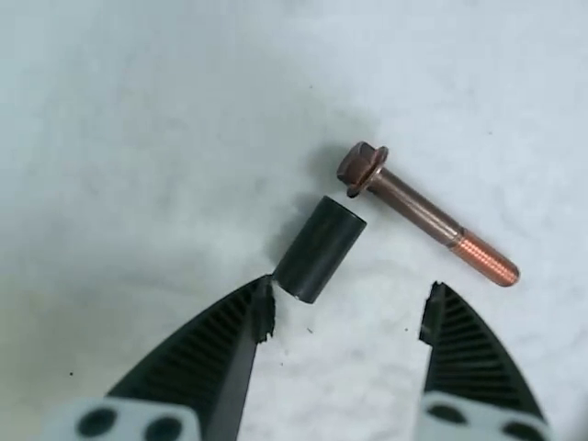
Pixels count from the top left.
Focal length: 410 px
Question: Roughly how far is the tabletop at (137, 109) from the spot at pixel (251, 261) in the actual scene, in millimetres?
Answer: 63 mm

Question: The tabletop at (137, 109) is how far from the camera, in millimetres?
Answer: 139 mm

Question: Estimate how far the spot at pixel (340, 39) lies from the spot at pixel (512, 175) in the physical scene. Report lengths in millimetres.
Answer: 73 mm

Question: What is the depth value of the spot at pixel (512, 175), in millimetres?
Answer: 141 mm

